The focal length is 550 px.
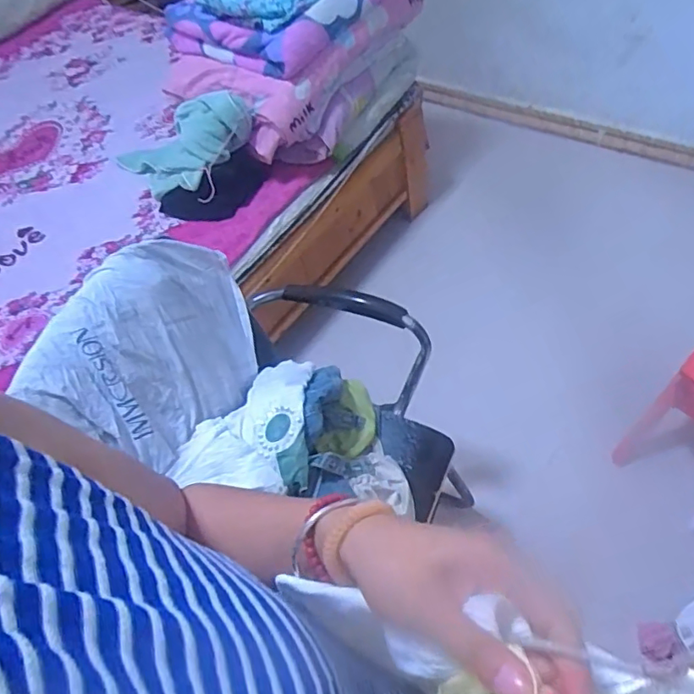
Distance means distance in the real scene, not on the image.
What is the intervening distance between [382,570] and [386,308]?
79.3 centimetres

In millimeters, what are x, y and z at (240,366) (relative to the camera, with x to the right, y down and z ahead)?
(-208, 38, 1107)

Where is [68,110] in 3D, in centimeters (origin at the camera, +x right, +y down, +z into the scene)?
(-115.0, -98.1, 232.1)

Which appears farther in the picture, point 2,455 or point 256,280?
point 256,280

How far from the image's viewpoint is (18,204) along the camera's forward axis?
190.7cm

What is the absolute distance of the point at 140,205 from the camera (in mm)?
1723

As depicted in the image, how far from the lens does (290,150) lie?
160.5cm

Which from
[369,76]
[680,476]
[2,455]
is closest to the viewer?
[2,455]

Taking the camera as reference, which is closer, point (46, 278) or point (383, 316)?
point (383, 316)

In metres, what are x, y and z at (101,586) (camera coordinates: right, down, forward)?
(-0.096, 0.094, 0.227)

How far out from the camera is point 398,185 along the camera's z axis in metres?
2.011

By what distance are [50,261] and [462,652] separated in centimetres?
180.0

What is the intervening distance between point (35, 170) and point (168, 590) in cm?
213.8

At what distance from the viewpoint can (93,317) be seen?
0.877 meters

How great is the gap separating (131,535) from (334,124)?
155.4 cm

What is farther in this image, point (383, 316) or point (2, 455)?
point (383, 316)

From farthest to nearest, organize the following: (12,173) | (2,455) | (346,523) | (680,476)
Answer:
1. (12,173)
2. (680,476)
3. (346,523)
4. (2,455)

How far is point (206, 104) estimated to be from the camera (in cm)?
156.1

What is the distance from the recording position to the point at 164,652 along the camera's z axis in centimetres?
22.8

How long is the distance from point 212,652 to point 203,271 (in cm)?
86.4

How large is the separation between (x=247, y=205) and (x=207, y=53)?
0.462m

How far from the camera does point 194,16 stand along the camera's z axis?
1.610 m

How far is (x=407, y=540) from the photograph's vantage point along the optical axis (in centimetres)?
29.8
